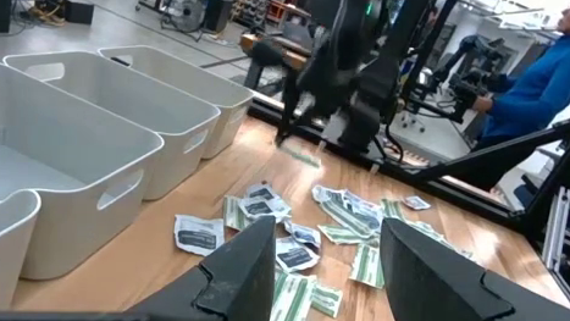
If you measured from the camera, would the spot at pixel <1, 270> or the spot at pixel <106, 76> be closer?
spot at pixel <1, 270>
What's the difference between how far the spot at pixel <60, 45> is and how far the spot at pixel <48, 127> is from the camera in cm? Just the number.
241.5
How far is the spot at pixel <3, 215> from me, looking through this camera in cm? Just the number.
24.1
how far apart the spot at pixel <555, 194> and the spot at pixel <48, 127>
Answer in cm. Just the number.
76.2
